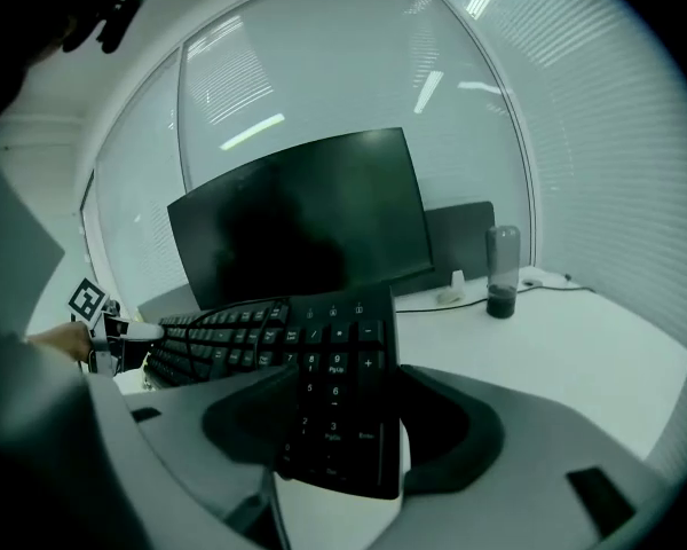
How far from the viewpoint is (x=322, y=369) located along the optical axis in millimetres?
92

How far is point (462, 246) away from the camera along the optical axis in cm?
44.4

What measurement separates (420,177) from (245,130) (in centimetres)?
59.9

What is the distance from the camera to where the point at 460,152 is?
0.406 m

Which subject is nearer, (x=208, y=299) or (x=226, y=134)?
(x=208, y=299)

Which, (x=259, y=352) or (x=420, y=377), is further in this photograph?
(x=259, y=352)

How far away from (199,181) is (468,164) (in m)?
0.948

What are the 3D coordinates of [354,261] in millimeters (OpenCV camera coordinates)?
(24, -29, 383)

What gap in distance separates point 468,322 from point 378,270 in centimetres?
23.9

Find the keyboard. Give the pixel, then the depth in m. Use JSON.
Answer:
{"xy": [333, 372], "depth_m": 0.089}

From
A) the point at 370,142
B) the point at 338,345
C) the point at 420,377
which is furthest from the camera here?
the point at 370,142

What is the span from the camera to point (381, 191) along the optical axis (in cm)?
35.5

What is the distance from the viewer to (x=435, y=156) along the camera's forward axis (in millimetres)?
423

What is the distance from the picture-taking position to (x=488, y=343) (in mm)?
257

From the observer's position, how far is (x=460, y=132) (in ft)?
1.259

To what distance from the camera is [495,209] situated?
44.0 cm

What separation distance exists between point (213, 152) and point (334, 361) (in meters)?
0.789

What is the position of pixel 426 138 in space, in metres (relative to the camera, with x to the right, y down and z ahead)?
(0.246, -0.411, 0.409)
